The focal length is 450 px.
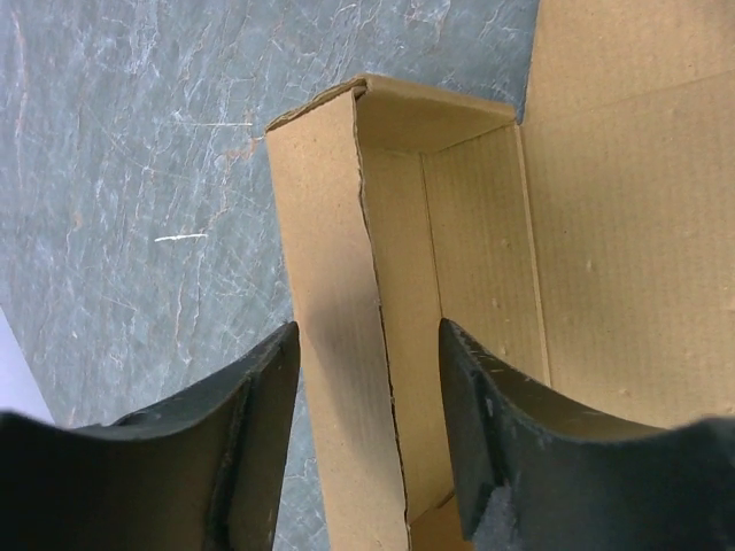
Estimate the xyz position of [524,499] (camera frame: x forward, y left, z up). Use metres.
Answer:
(0.066, -0.022, -0.033)

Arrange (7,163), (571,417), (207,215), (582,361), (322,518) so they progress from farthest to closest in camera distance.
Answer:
(7,163) > (207,215) > (322,518) > (582,361) > (571,417)

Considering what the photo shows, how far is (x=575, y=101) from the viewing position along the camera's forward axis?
180 mm

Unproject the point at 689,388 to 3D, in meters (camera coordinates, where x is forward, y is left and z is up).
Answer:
(0.172, -0.122, -0.043)

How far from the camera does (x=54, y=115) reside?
0.43 meters

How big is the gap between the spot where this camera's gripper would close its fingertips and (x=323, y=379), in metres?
0.02

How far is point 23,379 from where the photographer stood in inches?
22.79

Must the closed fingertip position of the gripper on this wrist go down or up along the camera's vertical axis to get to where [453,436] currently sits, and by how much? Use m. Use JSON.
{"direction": "down", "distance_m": 0.023}

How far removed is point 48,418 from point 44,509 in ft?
2.13

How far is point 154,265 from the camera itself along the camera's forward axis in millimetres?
368

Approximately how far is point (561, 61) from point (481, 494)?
0.551 ft

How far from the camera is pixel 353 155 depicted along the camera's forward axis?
0.411ft

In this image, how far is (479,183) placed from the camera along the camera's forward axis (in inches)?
8.12

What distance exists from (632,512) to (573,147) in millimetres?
167

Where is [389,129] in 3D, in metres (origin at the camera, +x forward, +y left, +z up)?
(0.164, -0.006, 0.054)

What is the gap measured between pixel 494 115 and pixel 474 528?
0.476ft

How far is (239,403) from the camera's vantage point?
84 millimetres

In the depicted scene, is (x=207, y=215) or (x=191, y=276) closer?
(x=207, y=215)

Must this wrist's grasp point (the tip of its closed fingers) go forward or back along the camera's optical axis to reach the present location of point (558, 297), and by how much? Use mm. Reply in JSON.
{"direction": "forward", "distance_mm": 45}

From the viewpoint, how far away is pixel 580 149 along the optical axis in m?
0.18

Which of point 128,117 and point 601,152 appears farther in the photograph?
point 128,117

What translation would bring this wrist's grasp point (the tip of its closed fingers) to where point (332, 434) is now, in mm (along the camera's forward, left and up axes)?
(7, 12, -35)

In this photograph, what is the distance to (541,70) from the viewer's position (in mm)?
185

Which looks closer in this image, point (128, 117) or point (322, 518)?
point (322, 518)

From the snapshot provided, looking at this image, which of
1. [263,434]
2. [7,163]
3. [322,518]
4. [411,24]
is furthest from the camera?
[7,163]

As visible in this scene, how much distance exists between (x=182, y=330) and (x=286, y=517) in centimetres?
16.3

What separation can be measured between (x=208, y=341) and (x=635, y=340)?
28.4 centimetres
